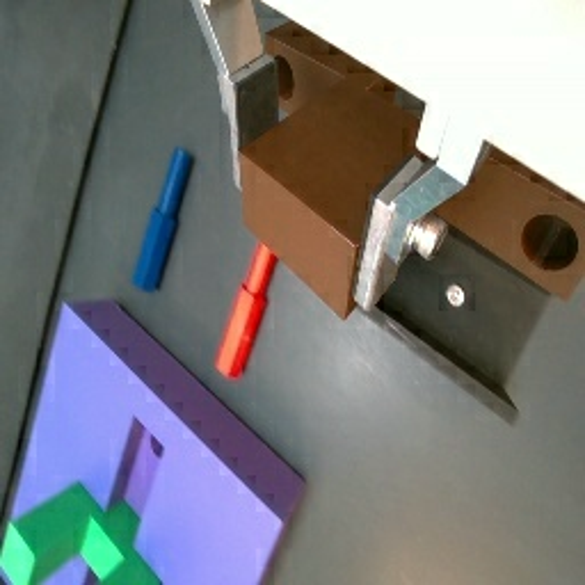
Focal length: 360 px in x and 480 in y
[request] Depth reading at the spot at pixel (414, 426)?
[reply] 25.7cm
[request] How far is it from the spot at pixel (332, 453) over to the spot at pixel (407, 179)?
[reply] 20.7cm
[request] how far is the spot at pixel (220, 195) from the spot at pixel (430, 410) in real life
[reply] 21.1cm
